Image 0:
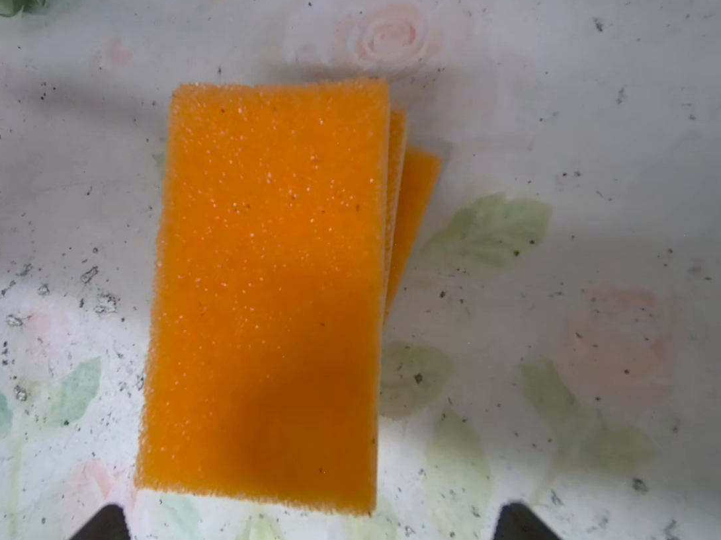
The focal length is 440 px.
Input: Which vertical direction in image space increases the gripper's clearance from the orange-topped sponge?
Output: down
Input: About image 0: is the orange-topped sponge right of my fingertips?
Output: no
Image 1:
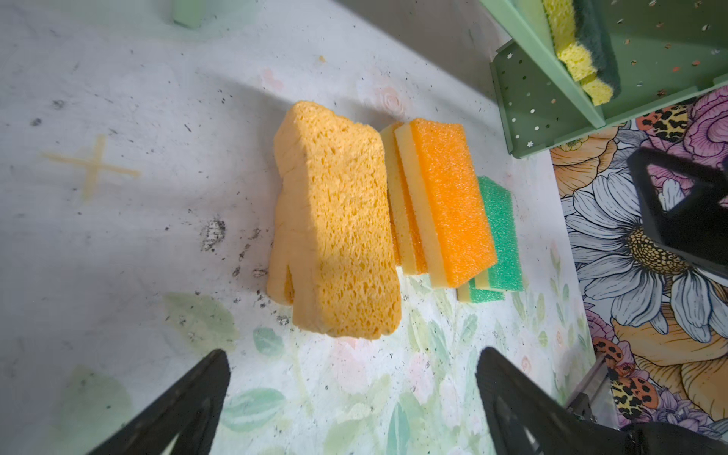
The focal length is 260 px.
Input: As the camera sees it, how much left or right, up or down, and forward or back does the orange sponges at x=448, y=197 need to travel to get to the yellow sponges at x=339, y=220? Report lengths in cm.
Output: 7.8 centimetres to the left, 1.6 centimetres down, 6.2 centimetres back
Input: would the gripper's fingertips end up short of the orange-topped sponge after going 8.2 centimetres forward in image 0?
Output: no
